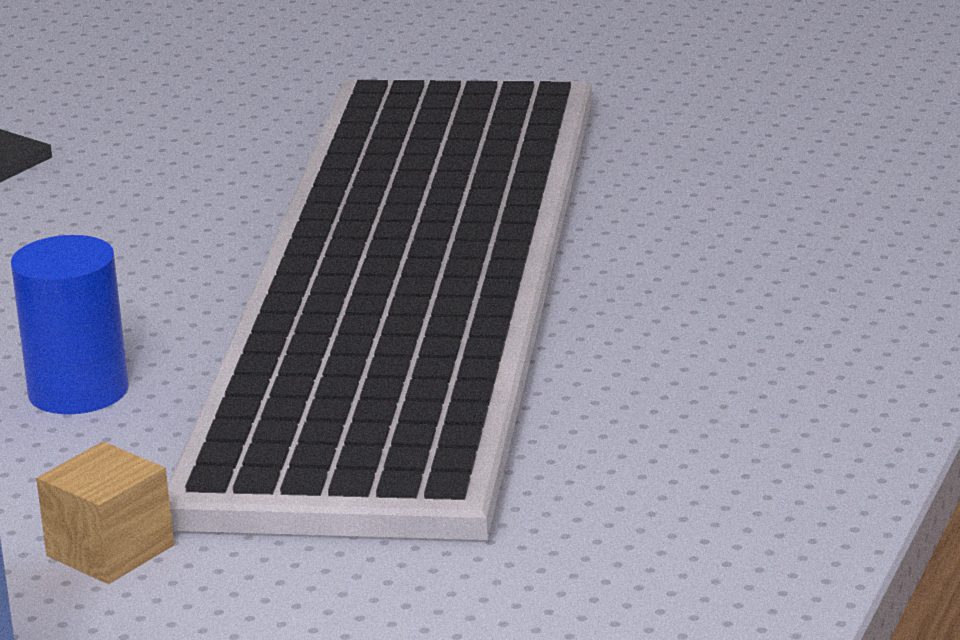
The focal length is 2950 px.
How far does the keyboard seen at (391, 319) lie from the point of view of this shot (feet)? Digits only.
4
Am I right that pixel (809, 66) is closer to the camera than the cube seen at (105, 512), or not? True or false?
False
Of pixel (512, 207) and pixel (213, 534), which one is farther from the camera?
pixel (512, 207)
Estimate the camera's range to pixel (83, 38). Answer in feet. Digits only.
5
What is the depth value of the cylinder seen at (70, 324) (feet)? Digits only.
4
Give me the depth of pixel (271, 207). Answer in feet. Digits only.
5
